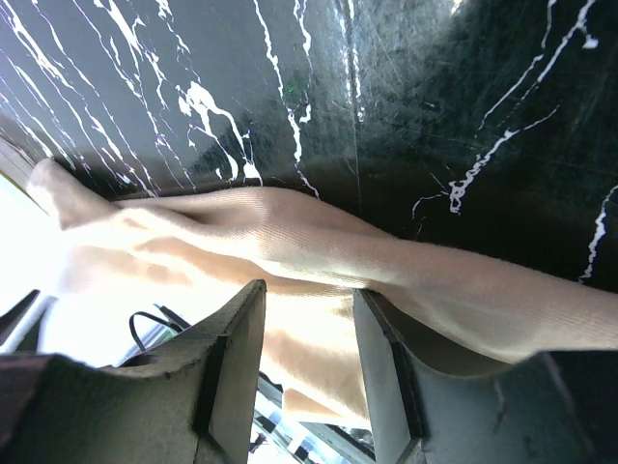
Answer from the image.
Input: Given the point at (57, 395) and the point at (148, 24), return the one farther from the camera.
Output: the point at (148, 24)
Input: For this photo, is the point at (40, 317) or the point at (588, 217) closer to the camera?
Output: the point at (588, 217)
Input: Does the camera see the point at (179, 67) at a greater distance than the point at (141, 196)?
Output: no
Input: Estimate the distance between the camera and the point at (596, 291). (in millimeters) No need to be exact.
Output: 84 mm
